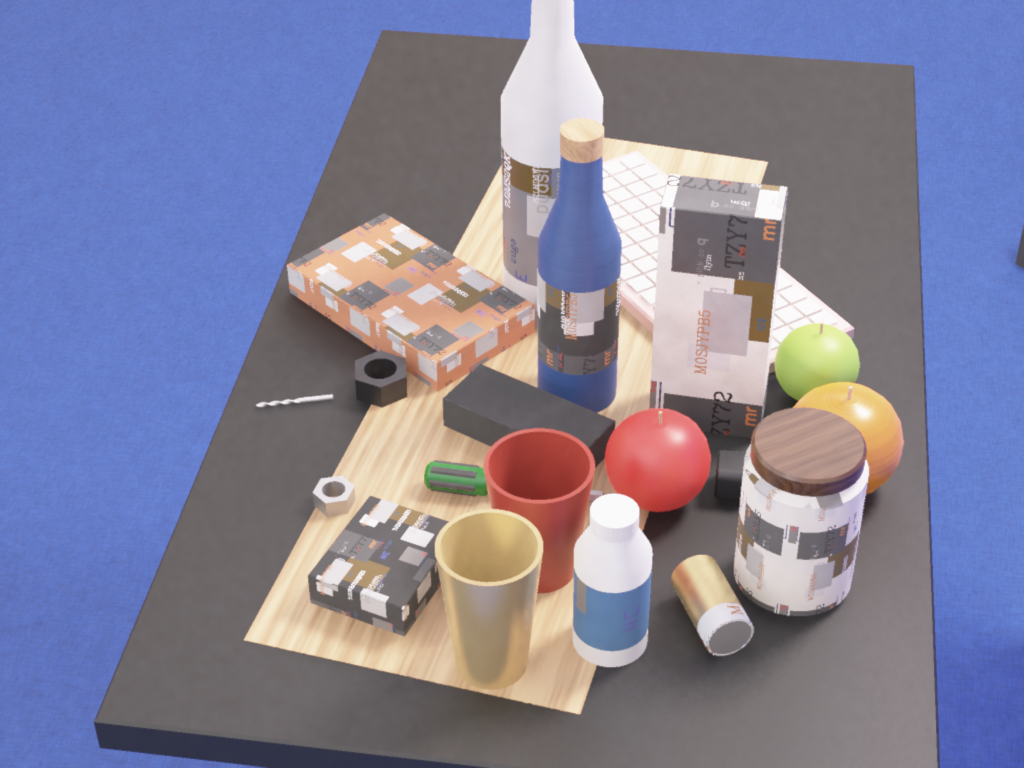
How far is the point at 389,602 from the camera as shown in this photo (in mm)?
1184

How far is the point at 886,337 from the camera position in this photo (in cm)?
143.8

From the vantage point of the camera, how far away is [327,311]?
1456 mm

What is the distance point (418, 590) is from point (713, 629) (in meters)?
0.193

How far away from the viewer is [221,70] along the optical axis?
333.6 cm

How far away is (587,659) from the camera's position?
3.872 feet

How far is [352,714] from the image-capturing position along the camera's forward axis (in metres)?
1.149

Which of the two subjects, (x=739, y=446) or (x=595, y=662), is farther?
(x=739, y=446)

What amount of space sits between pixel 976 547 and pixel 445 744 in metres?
1.405

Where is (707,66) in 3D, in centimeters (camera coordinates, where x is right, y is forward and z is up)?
(18.8, 176.3, 30.6)

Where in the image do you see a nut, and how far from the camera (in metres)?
(380, 379), 1.370 metres

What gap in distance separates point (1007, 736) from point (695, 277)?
109.7 centimetres

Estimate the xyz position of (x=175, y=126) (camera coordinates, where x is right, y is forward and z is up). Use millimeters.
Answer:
(-586, 3188, 449)

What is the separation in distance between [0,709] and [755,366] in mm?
1244

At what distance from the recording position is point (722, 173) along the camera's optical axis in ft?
5.310

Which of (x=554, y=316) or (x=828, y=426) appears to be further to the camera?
(x=554, y=316)

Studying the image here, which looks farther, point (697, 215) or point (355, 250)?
point (355, 250)

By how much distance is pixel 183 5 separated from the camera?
352.7 cm
